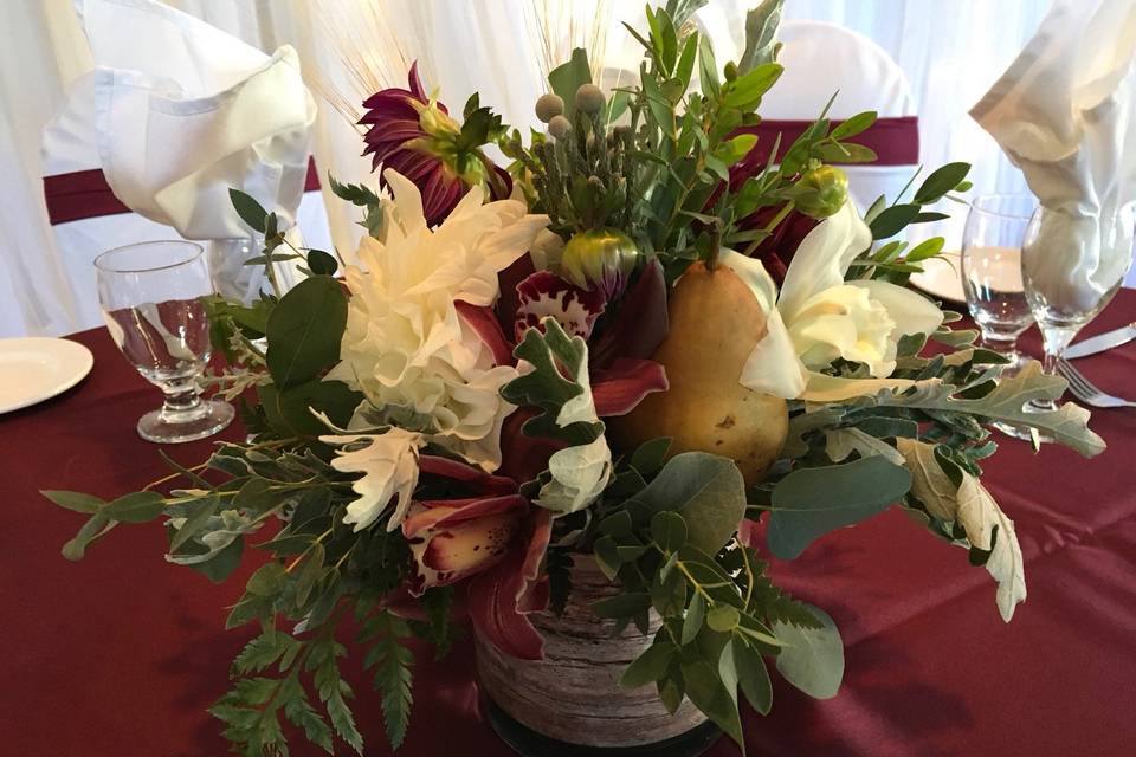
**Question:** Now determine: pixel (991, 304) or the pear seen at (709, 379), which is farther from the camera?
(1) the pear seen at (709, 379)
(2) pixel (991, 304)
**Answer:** (2) pixel (991, 304)

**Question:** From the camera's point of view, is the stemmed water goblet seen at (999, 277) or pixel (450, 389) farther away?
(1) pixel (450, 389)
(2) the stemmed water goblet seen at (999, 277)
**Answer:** (2) the stemmed water goblet seen at (999, 277)

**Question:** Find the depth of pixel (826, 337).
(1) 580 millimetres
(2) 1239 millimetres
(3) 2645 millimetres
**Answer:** (1) 580 millimetres

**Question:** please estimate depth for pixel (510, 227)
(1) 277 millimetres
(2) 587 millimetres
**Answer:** (2) 587 millimetres

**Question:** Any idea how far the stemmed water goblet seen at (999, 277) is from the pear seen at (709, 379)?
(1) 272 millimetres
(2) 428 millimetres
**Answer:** (2) 428 millimetres

